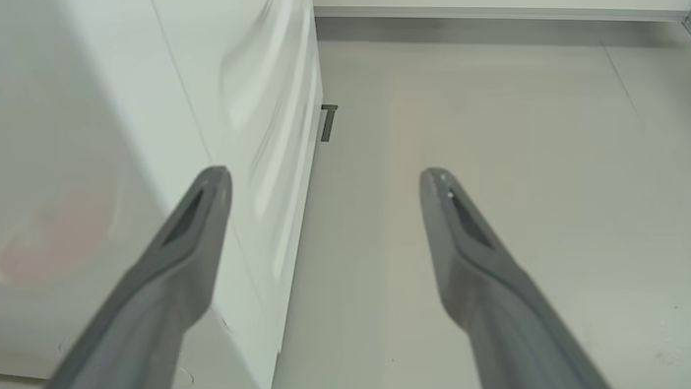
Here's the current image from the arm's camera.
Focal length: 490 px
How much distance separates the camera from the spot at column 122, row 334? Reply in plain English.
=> Roughly 6.5 centimetres from the viewpoint.
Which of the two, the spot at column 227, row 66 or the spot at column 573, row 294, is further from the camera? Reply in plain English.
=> Probably the spot at column 573, row 294.
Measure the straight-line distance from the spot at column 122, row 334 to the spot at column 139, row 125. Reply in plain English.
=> I get 13.7 centimetres.
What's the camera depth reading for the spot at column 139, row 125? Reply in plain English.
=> Estimated at 18.4 centimetres.
